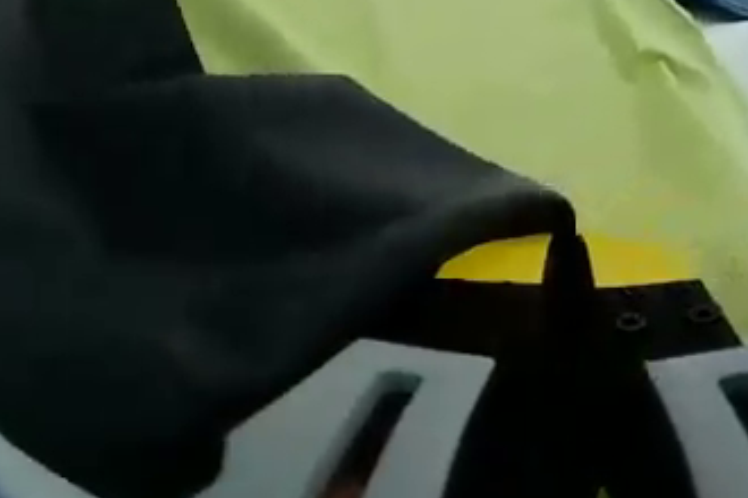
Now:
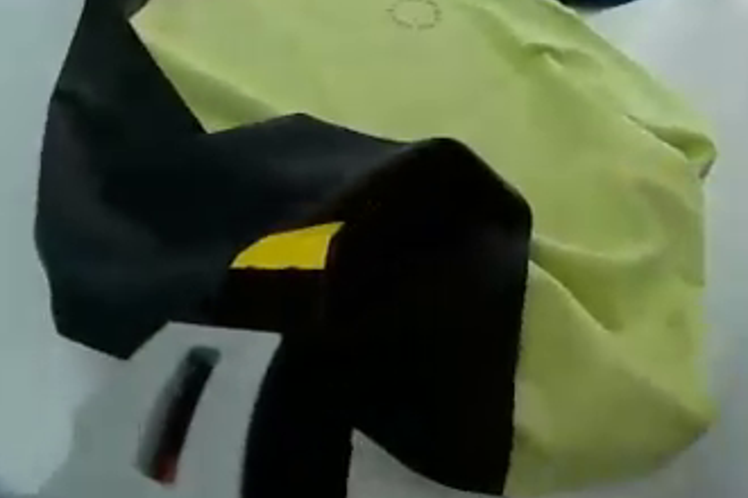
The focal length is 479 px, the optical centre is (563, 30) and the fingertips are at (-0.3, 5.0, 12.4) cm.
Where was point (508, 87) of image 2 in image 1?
[612, 94]
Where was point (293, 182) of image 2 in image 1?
[316, 192]
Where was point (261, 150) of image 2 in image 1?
[269, 124]
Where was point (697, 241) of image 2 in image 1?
out of view
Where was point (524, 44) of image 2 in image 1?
[640, 45]
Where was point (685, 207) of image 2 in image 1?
out of view
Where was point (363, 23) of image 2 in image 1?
out of view
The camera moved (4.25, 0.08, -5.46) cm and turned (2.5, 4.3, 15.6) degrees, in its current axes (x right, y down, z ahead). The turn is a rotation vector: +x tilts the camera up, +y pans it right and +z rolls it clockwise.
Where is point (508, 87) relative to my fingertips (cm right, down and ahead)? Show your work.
Same point in image 1: (612, 94)
Lens distortion: small
Corrected for the turn = (612, 94) rotated by (-2.5, -4.3, -15.6) degrees = (595, 104)
Parallax in x = 595 − 508 = 87 px
Pixels from centre = 595 − 563 = 32 px
Depth = (focal length × move right − pixels from centre × move ahead) / parallax = (479 × 4.25 − 32 × (-5.46)) / 87 = (2035.75 − (-174.72)) / 87 = 2210.47 / 87 = 25.4 cm
Right of the camera = (x − centre x) × depth / focal length = (508 − 563) × 25.4 / 479 = -2.9 cm
Down from the camera = (y − centre y) × depth / focal length = (87 − 30) × 25.4 / 479 = 3.0 cm
From the fingertips = (right, down, depth) − fingertips = (-2.9, 3.0, 25.4) − (-0.3, 5.0, 12.4) = (-2.6, -2.0, 13.0) cm
If I closed now, would that point be between the fingertips? no
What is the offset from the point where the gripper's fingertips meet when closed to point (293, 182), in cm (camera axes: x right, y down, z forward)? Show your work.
Same point in image 1: (316, 192)
Lens distortion: large, but it has little effect on this depth
Corrected for the turn = (316, 192) rotated by (-2.5, -4.3, -15.6) degrees = (323, 292)
Parallax in y = 292 − 182 = 110 px
Pixels from centre = 292 − 30 = 262 px
Depth = (focal length × move down − pixels from centre × move ahead) / parallax = (479 × 0.08 − 262 × (-5.46)) / 110 = (38.32 − (-1430.52)) / 110 = 1468.84 / 110 = 13.4 cm
Right of the camera ≈ -8.9 cm
Down from the camera ≈ 5.0 cm
From the fingertips = (right, down, depth) − fingertips = (-8.9, 5.0, 13.4) − (-0.3, 5.0, 12.4) = (-8.6, 0.0, 1.0) cm
If I closed now, would that point be between the fingertips? no
